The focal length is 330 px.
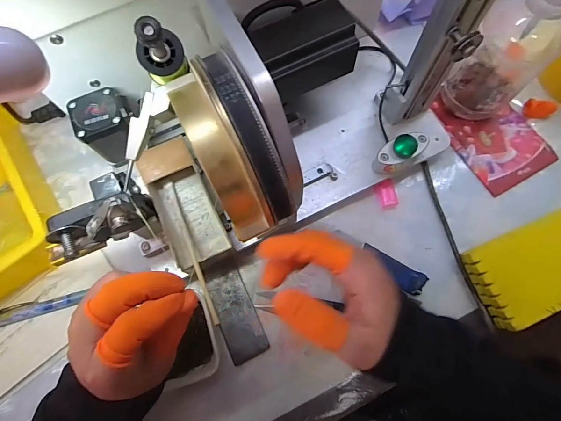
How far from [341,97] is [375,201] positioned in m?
0.127

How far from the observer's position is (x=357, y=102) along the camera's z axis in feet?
1.252

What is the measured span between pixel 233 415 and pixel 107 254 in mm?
209

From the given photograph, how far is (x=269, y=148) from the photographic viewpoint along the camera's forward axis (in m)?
0.178

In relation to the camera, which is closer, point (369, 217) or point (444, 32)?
point (444, 32)

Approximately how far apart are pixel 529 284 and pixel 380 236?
142 mm

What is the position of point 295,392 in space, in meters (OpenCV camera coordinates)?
(0.014, 0.172, 0.314)

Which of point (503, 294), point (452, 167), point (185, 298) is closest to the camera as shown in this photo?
point (185, 298)

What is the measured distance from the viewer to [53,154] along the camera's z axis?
401mm

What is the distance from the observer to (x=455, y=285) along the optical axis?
0.337 metres

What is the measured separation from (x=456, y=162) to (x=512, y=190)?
0.066m

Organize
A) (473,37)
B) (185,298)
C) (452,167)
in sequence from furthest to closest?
(452,167), (473,37), (185,298)

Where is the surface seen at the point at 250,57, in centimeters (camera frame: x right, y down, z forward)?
(-1.5, -8.0, 17.4)

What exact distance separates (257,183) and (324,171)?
18.3 cm

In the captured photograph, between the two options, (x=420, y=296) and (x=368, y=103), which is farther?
(x=368, y=103)

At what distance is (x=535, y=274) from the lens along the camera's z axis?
31.6cm

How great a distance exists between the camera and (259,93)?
17.1 centimetres

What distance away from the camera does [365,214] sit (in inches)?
14.16

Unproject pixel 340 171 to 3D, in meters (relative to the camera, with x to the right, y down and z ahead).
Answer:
(0.065, -0.041, 0.356)

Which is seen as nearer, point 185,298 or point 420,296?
point 185,298

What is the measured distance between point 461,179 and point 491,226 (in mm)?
60

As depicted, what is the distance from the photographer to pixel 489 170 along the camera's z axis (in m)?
0.370

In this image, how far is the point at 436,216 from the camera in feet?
1.173
